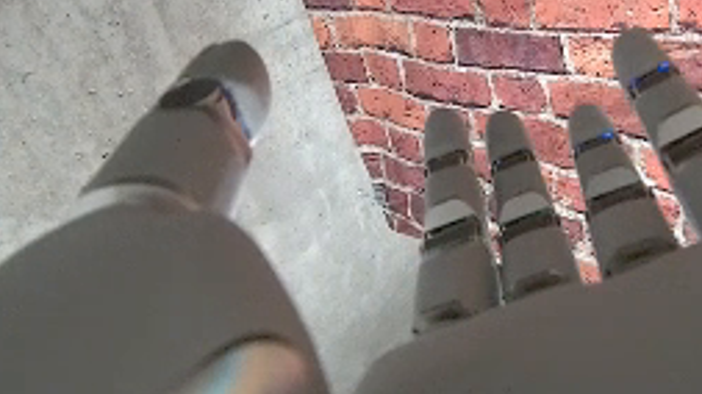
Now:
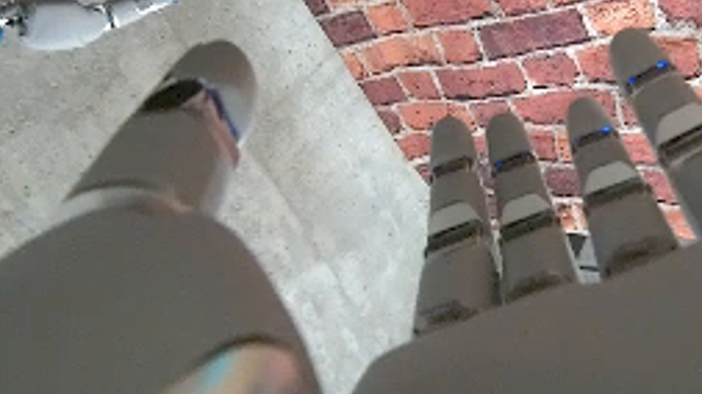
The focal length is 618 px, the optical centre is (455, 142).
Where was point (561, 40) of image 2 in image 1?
[537, 65]
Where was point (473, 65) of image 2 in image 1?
[442, 66]
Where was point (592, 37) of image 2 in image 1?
[568, 71]
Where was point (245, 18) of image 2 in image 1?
out of view
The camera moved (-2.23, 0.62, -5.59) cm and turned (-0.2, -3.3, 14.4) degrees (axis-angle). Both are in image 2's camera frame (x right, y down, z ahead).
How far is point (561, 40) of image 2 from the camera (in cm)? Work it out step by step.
In image 1: (537, 65)
Lens distortion: small, but non-square pixels can throw off triangulation
Depth by eye ≈ 91.1 cm
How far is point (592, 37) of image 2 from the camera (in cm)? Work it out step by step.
In image 1: (568, 71)
Lens distortion: small, but non-square pixels can throw off triangulation
Depth by eye ≈ 87.9 cm
